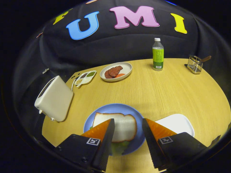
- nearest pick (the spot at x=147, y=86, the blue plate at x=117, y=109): the blue plate at x=117, y=109
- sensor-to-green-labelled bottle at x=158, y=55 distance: 32.3 cm
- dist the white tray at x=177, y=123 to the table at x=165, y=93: 14.7 cm
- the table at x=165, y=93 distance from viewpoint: 26.4 cm
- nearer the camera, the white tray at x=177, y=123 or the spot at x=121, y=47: the white tray at x=177, y=123
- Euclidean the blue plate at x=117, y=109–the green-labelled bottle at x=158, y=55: 34.4 cm
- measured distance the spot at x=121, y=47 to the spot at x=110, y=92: 44.0 cm
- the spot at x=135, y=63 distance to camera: 53.3 cm
